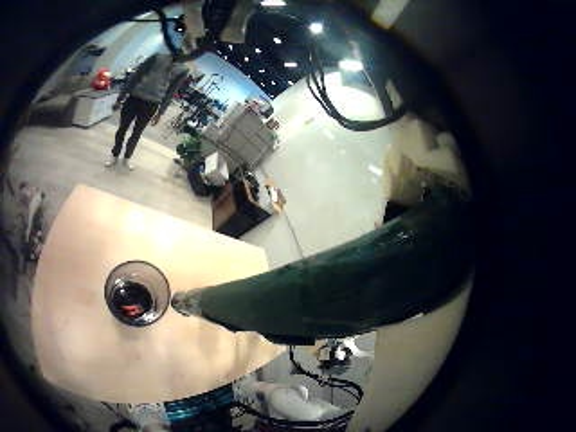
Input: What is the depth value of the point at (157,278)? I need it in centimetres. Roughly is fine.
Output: about 25 centimetres
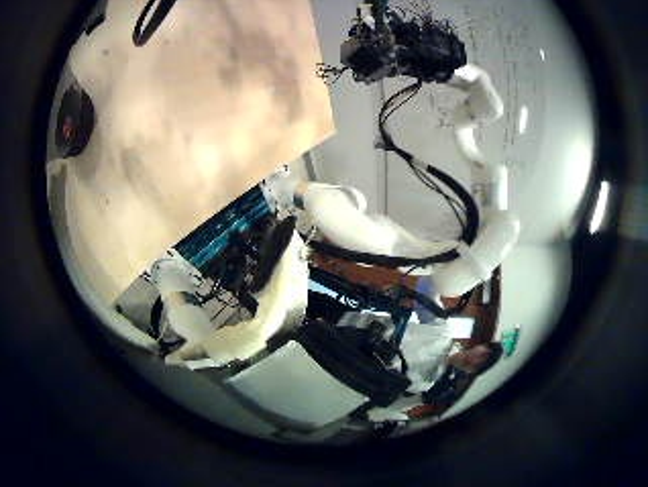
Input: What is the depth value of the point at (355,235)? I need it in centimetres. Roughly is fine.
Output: about 31 centimetres
